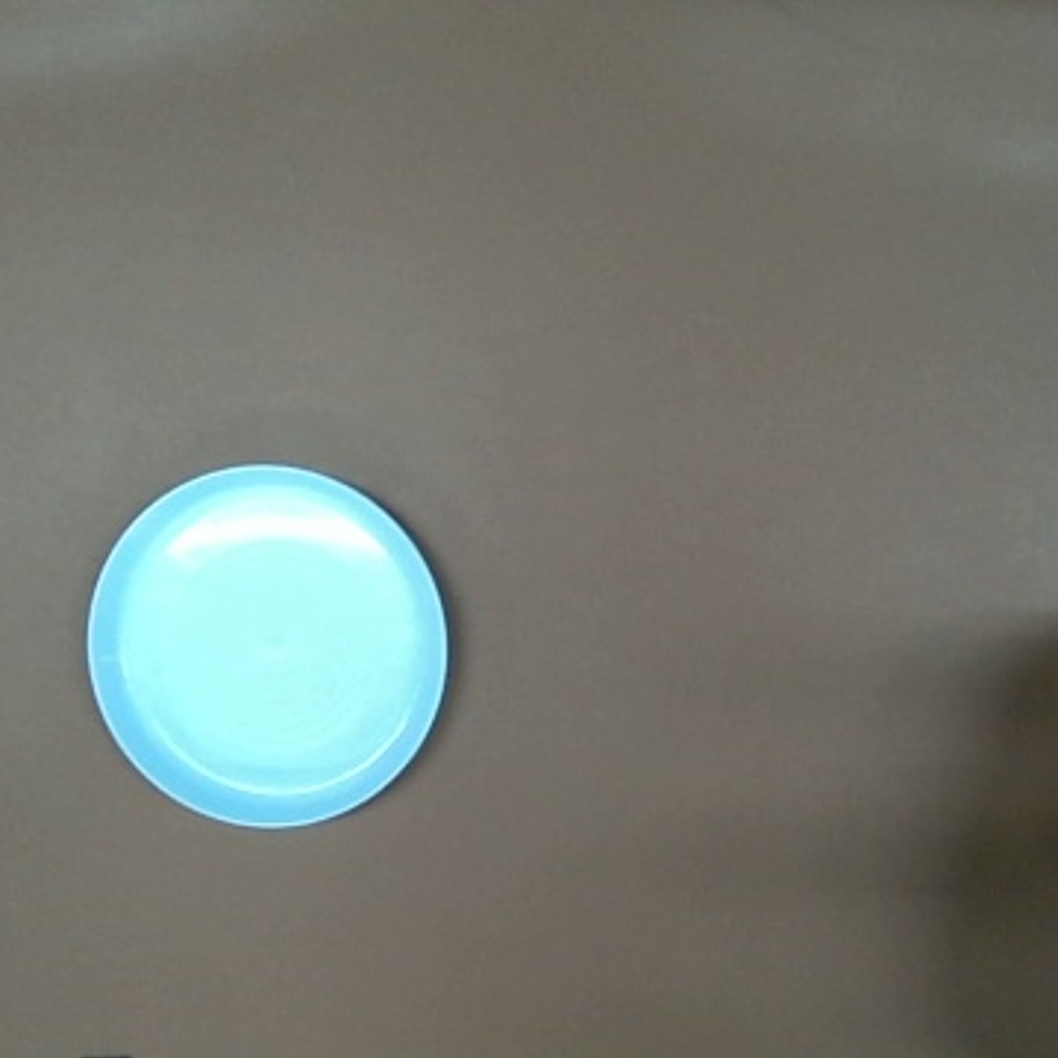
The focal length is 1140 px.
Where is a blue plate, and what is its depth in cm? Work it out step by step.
Location: (271, 639)
Opposite edges: (267, 465), (267, 827)
Span in the image = 827 - 465 = 362 px
Physical span ≈ 18.6 cm
Distance = focal length * physical span / span in the image = 1140 * 18.6 / 362 = 58.6 cm
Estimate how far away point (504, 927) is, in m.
0.612
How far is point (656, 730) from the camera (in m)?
0.598
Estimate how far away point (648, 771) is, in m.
0.600
